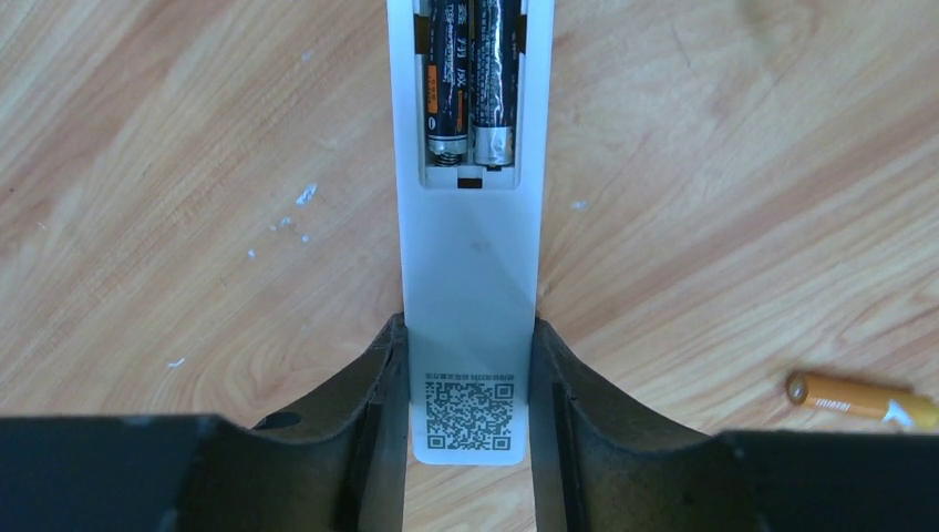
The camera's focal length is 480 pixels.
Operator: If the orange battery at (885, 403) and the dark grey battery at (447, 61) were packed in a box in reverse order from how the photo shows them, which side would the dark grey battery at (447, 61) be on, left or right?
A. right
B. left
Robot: A
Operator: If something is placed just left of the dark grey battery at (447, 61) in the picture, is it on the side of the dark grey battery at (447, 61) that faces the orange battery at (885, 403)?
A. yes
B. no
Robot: B
